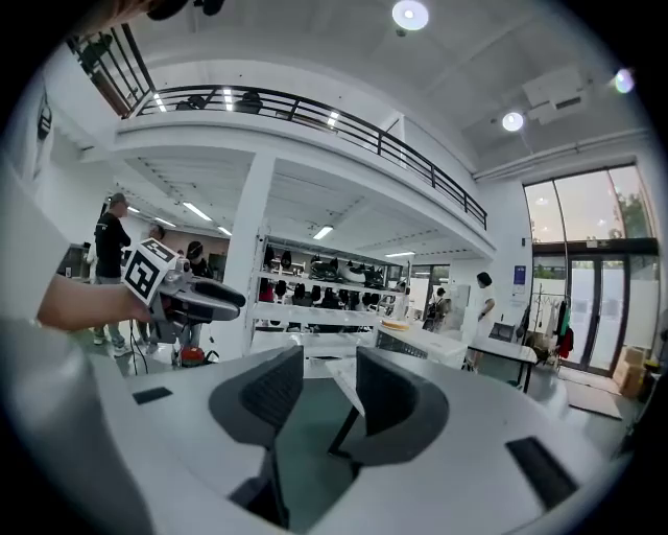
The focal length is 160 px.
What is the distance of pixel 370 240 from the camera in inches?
188.59

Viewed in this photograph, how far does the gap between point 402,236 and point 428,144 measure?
236.3 centimetres

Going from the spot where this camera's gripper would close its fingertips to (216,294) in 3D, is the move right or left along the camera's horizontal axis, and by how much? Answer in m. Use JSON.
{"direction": "left", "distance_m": 0.200}

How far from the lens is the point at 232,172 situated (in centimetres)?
196.9

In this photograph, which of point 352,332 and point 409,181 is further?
point 352,332

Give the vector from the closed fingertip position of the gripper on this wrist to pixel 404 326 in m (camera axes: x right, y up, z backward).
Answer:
(0.367, -0.227, -0.607)

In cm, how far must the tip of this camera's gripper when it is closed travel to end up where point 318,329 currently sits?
242.7

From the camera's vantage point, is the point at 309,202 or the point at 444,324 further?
the point at 444,324

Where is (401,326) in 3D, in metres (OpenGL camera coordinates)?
(0.344, -0.279, -0.716)

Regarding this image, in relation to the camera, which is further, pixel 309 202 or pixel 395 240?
pixel 395 240

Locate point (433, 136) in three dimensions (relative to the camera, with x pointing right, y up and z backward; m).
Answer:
(2.448, 3.201, -2.702)

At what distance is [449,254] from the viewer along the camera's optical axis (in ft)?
14.30

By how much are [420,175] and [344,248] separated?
2.16 meters

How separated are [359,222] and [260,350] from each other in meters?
3.11

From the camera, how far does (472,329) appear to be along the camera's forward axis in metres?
3.02

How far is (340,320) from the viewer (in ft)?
5.97

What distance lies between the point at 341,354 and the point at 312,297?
0.88 metres

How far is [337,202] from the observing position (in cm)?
272.8

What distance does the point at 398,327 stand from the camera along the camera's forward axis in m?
0.71

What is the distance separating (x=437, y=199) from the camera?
6.775 ft

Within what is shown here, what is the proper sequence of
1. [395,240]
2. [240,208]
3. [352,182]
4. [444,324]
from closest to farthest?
[240,208] < [352,182] < [444,324] < [395,240]

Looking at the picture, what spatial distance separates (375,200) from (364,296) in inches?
58.33

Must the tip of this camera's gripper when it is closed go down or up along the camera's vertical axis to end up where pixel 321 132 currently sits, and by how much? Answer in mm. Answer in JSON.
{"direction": "up", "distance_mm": 1596}

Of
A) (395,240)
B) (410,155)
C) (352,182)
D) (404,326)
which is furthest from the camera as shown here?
(395,240)

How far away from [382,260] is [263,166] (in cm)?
174.0

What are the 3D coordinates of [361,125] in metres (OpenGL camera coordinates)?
(0.505, 2.409, -2.071)

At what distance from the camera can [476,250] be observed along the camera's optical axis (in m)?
2.89
